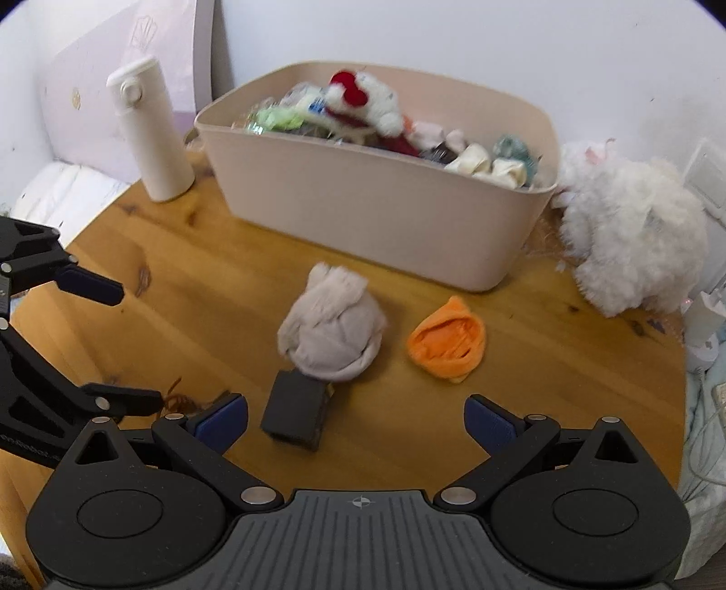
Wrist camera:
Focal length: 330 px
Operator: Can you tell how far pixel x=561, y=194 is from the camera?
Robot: That's 27.4 cm.
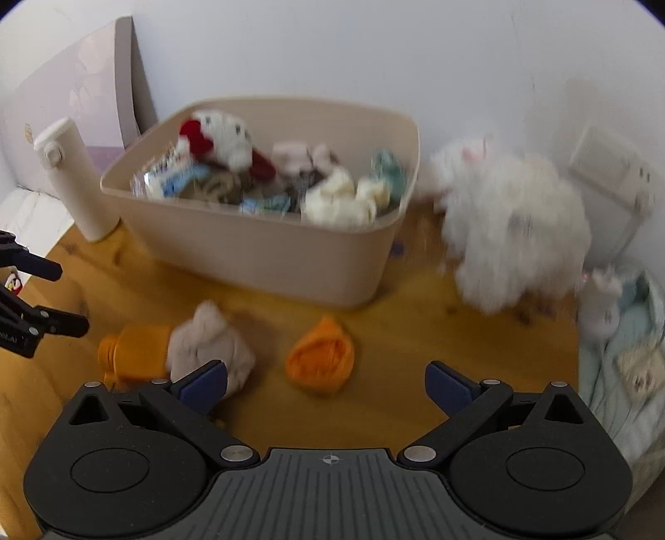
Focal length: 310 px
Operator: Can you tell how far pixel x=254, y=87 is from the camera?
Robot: That's 36.0 cm.
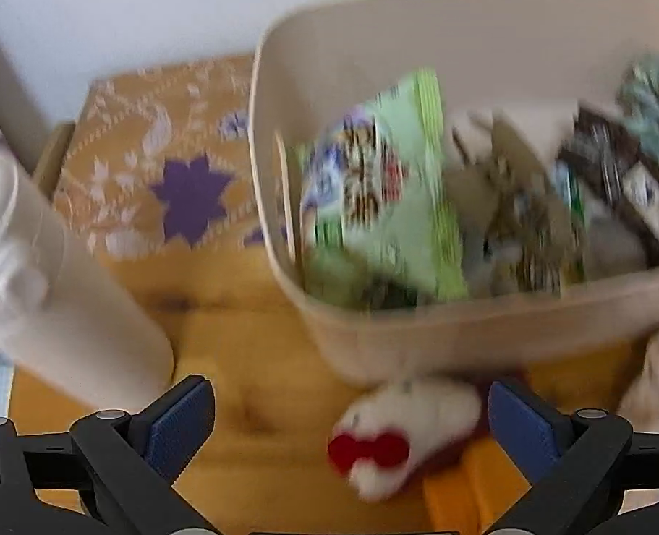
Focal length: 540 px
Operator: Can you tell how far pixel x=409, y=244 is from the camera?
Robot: That's 22.1 cm.
